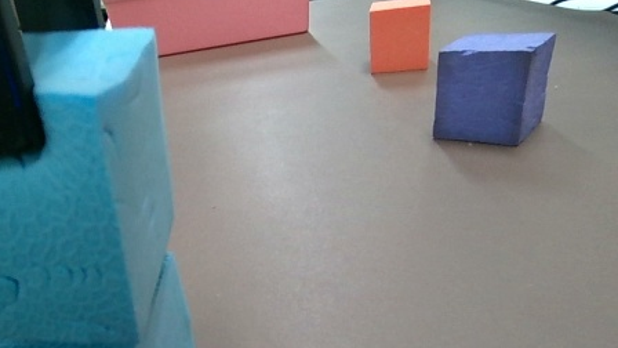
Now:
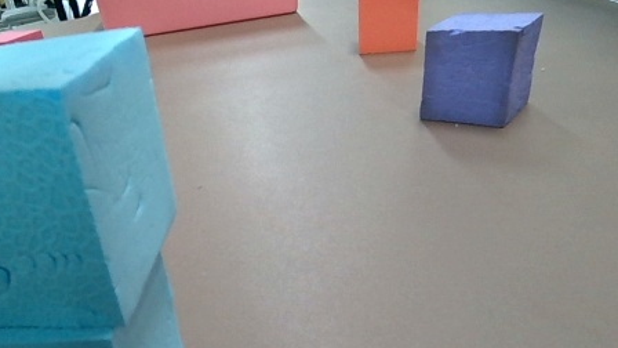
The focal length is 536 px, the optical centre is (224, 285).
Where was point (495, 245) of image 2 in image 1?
[512, 265]
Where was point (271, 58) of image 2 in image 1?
[283, 78]
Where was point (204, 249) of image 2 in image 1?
[219, 269]
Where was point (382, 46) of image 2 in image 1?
[394, 65]
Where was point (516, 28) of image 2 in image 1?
[528, 48]
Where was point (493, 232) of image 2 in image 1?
[509, 253]
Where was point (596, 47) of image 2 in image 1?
[610, 65]
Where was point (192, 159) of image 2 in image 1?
[206, 179]
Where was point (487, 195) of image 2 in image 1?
[502, 215]
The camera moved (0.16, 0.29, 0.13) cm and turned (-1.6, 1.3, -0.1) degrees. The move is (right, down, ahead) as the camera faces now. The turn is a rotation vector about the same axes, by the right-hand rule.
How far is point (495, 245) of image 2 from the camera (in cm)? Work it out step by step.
Match in image 1: (512, 265)
Lens distortion: small
Corrected for the turn = (512, 265) rotated by (1.6, -1.3, 0.1) degrees = (497, 251)
Shift in y = 251 - 245 = 6 px, too small to triangulate
Depth by eye ≈ 25.3 cm
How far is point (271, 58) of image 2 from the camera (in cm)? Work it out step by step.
Match in image 1: (283, 78)
Lens distortion: small
Corrected for the turn = (283, 78) rotated by (1.6, -1.3, 0.1) degrees = (272, 61)
Shift in y = 61 - 58 = 3 px, too small to triangulate
Depth by eye ≈ 60.3 cm
